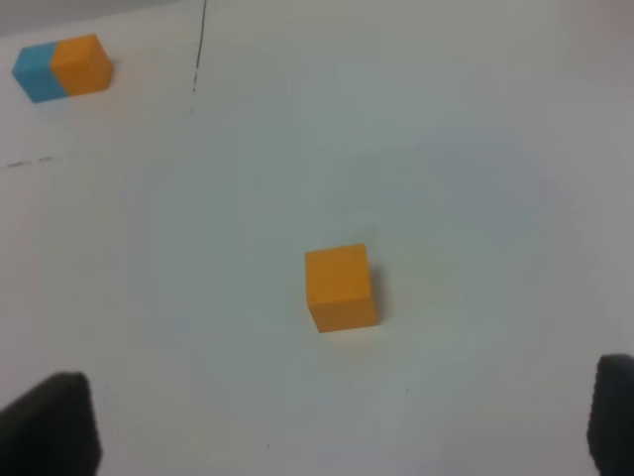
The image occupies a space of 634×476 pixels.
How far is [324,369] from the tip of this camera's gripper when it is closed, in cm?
21.4

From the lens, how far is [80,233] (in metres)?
0.418

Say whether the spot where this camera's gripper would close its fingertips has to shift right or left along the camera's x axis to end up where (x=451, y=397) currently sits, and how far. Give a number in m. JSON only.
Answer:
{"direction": "right", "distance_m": 0.066}

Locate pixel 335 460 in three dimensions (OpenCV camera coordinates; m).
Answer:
(0.010, 0.109, 0.300)

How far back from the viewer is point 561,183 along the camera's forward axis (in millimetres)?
387

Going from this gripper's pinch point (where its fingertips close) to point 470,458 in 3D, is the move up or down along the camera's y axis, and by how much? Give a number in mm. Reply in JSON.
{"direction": "down", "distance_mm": 74}

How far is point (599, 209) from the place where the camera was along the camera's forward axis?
371 millimetres

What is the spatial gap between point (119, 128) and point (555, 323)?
35.4 centimetres

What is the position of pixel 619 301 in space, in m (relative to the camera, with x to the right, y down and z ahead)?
(0.167, 0.033, 0.331)

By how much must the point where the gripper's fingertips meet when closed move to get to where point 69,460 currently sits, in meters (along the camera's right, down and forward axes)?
(-0.049, 0.009, -0.012)

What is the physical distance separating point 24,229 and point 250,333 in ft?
0.640

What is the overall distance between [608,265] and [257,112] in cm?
27.5

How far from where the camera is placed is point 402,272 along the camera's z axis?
362 millimetres

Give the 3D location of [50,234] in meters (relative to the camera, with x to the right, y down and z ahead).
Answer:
(-0.185, -0.005, 0.421)

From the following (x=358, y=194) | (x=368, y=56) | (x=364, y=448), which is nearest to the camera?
(x=364, y=448)

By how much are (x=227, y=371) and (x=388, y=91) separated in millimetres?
253

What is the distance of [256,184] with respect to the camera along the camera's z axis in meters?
0.424

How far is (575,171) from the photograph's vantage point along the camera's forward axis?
0.392 meters

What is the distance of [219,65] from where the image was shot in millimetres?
517

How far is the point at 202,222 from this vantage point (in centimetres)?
40.9

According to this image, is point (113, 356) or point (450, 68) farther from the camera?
point (450, 68)

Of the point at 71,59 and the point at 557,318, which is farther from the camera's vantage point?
the point at 71,59

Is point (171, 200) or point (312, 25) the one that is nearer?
point (171, 200)

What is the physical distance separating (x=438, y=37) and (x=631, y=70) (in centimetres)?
14.9

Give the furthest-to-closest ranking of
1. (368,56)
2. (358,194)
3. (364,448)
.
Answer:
(368,56) → (358,194) → (364,448)

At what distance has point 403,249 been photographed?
0.373 metres

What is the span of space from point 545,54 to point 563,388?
0.277m
